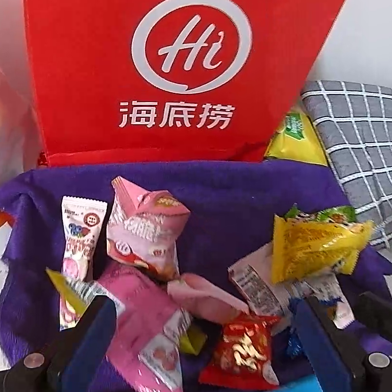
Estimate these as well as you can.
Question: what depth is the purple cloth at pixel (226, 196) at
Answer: 31.0 cm from the camera.

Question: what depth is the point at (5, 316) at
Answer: 15.4 cm from the camera.

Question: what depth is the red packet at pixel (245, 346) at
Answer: 18.8 cm from the camera.

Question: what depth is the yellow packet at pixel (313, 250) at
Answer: 22.0 cm from the camera.

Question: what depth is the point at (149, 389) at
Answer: 13.7 cm from the camera.

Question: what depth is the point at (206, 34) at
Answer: 18.2 cm from the camera.

